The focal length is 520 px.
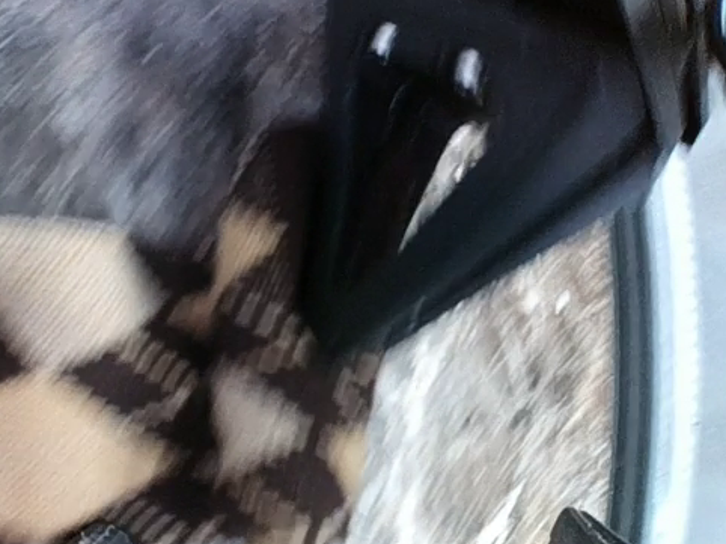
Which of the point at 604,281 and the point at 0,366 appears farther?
the point at 604,281

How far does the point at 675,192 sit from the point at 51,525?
1.125ft

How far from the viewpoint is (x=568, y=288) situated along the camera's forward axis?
20.0cm

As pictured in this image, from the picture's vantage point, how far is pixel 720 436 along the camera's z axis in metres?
0.319

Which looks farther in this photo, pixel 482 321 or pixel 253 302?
pixel 482 321

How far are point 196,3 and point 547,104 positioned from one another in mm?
98

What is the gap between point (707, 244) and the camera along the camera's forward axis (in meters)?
0.315

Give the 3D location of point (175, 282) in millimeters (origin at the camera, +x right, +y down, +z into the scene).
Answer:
(-42, 2, 110)

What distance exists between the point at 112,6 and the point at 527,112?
0.101 metres

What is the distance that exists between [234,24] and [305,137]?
37mm

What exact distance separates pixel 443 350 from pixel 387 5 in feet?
0.335

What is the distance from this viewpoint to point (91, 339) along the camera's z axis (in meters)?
0.098

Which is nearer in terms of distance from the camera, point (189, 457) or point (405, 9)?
point (405, 9)

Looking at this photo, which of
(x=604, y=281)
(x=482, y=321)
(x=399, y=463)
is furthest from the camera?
(x=604, y=281)

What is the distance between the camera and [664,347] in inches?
9.90

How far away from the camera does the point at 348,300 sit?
0.353 ft

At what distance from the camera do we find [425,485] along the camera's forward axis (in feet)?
0.481

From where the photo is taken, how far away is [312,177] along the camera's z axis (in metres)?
0.129

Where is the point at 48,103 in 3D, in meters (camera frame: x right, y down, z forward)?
(-0.069, -0.038, 0.095)

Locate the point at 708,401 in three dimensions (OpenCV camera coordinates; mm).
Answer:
(242, 88, 298)

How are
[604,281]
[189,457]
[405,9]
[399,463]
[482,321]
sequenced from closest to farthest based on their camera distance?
1. [405,9]
2. [189,457]
3. [399,463]
4. [482,321]
5. [604,281]

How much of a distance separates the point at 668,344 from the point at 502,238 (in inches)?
8.83

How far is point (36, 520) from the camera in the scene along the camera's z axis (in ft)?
0.278
